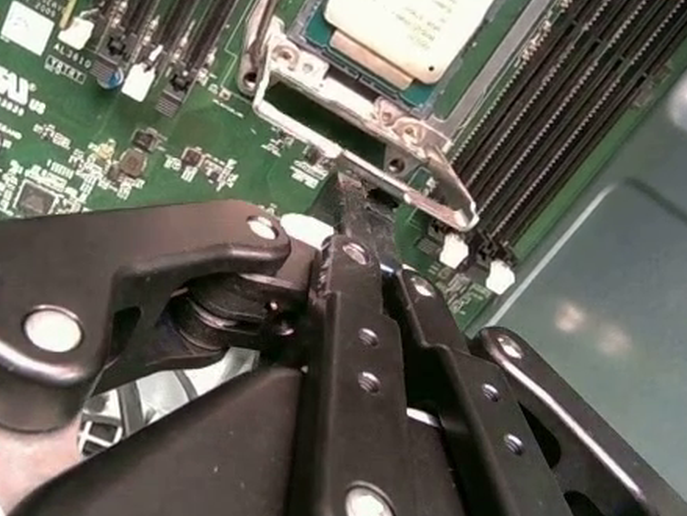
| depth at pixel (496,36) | 19.7 centimeters |
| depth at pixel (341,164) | 20.4 centimeters |
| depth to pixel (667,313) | 17.4 centimeters |
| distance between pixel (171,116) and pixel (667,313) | 16.0 centimeters |
